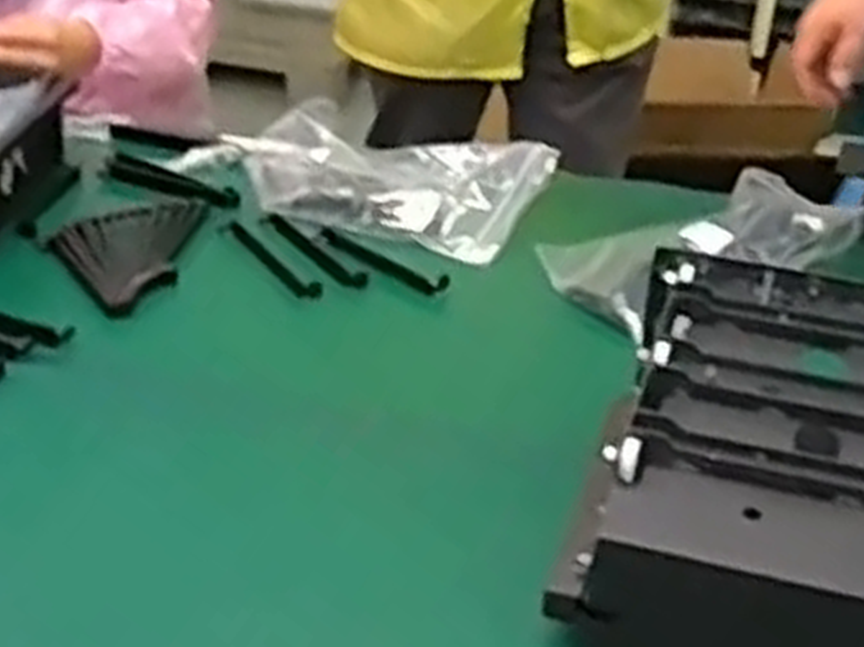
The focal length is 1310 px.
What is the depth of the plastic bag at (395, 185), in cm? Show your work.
Edges: (197, 152), (524, 213)
True size: about 29.9 cm
Size in the image = sqrt((524 - 197)^2 + (213 - 152)^2) = 333 px
Depth = focal length * true size / size in the image = 1310 * 29.9 / 333 = 117.6 cm
